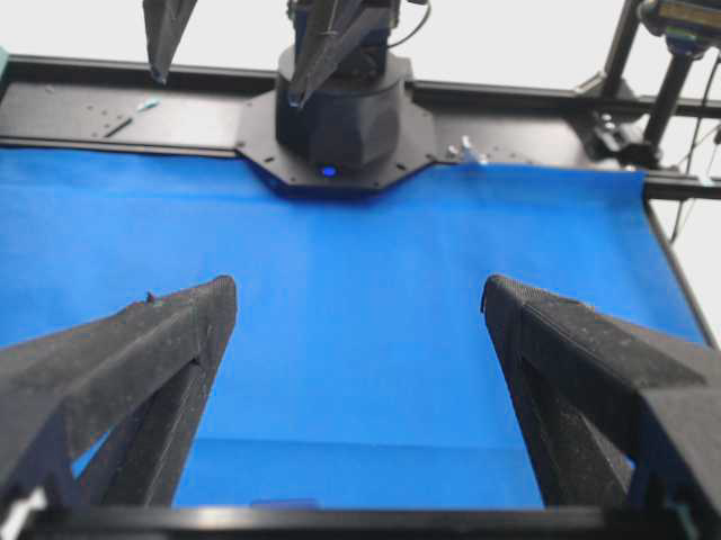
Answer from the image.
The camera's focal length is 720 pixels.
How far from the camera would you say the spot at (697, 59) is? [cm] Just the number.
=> 68.2
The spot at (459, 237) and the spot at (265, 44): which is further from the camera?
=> spot at (265, 44)
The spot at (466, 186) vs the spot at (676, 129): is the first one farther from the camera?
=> nope
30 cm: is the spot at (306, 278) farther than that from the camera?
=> yep
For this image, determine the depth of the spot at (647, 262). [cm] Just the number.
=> 61.4
